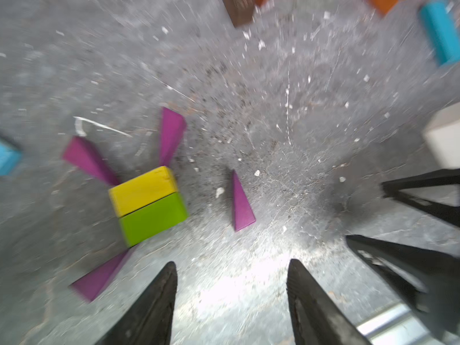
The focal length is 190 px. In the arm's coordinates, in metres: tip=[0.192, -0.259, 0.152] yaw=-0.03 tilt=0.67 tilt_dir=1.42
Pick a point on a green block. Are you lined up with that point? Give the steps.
Green block: at (153, 218)
Spot straight below the gripper: (221, 234)
Error right in the picture: about -0.071 m
Error up in the picture: about 0.020 m
Picture right, in the arm's axes = (cos(yaw), sin(yaw)) = (cos(-0.03), sin(-0.03)) = (1.000, -0.030)
Picture up, in the arm's axes = (-sin(yaw), cos(yaw)) = (0.030, 1.000)
Move = error right * picture right + error up * picture up = -0.071 * (1.000, -0.030) + 0.020 * (0.030, 1.000) = (-0.070, 0.022) m
Goal = tip + move = (0.192, -0.259) + (-0.070, 0.022) = (0.122, -0.237) m
Length of the move = sqrt((-0.070)^2 + 0.022^2) = 0.073 m
Lined up (within 0.02 m)? 0.073 >= 0.02, so no
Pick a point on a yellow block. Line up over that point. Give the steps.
Yellow block: at (144, 189)
Spot straight below the gripper: (221, 234)
Error right in the picture: about -0.082 m
Error up in the picture: about 0.047 m
Picture right, in the arm's axes = (cos(yaw), sin(yaw)) = (cos(-0.03), sin(-0.03)) = (1.000, -0.030)
Picture up, in the arm's axes = (-sin(yaw), cos(yaw)) = (0.030, 1.000)
Move = error right * picture right + error up * picture up = -0.082 * (1.000, -0.030) + 0.047 * (0.030, 1.000) = (-0.081, 0.049) m
Goal = tip + move = (0.192, -0.259) + (-0.081, 0.049) = (0.111, -0.210) m
Length of the move = sqrt((-0.081)^2 + 0.049^2) = 0.095 m
Lined up already (within 0.02 m)? 0.095 >= 0.02, so no
